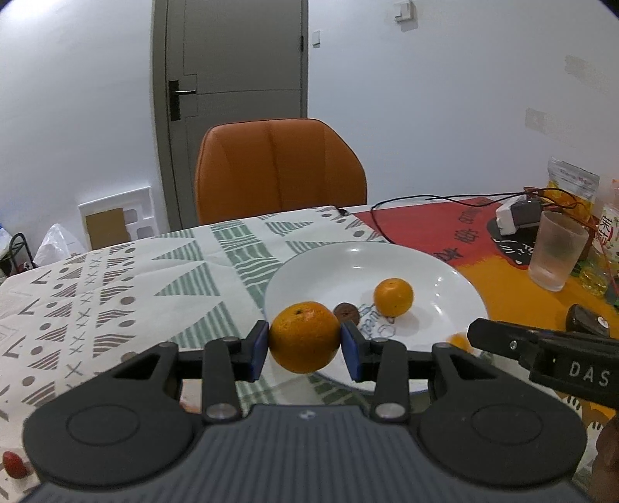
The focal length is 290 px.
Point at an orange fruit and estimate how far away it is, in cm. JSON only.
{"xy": [304, 336], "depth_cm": 12.9}
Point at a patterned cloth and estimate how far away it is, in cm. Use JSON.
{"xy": [80, 315], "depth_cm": 25.5}
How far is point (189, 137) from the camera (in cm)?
137.1
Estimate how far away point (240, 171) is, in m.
0.67
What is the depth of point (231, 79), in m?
1.31
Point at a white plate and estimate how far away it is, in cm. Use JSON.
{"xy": [329, 274], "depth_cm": 30.7}
